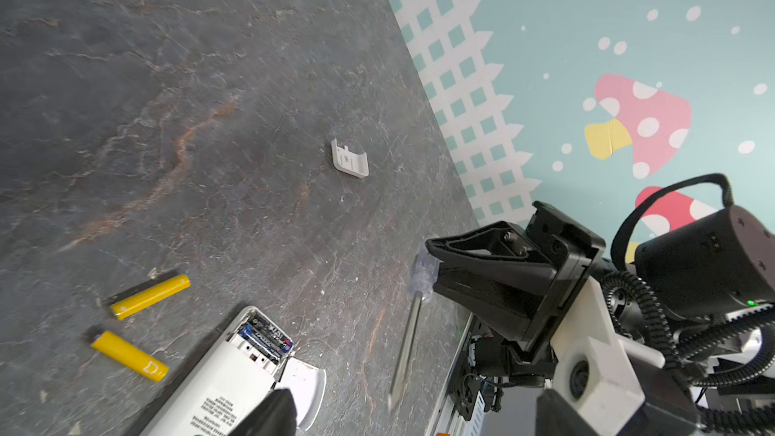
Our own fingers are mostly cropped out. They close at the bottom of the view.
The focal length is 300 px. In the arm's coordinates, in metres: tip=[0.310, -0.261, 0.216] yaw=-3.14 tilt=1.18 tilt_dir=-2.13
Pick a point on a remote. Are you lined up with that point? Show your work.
Remote: pixel (185, 409)
Where the gripper would land if it went straight down: (179, 400)
Gap right in the image ≈ 0.004 m
Gap up in the image ≈ -0.005 m
Image right, in the arm's axes = (cos(yaw), sin(yaw)) = (cos(-3.14), sin(-3.14)) = (-1.000, -0.002)
Image up, in the arm's axes = (-sin(yaw), cos(yaw)) = (0.002, -1.000)
Move = gap right × image right + gap up × image up = 0.004 × (-1.000, -0.002) + (-0.005) × (0.002, -1.000) = (-0.004, 0.005) m
New position = tip + move = (0.310, -0.261) + (-0.004, 0.005) = (0.306, -0.256) m
Length of the move = √((-0.004)² + 0.005²) = 0.006 m
Lined up (within 0.02 m)? 0.006 < 0.02, so yes
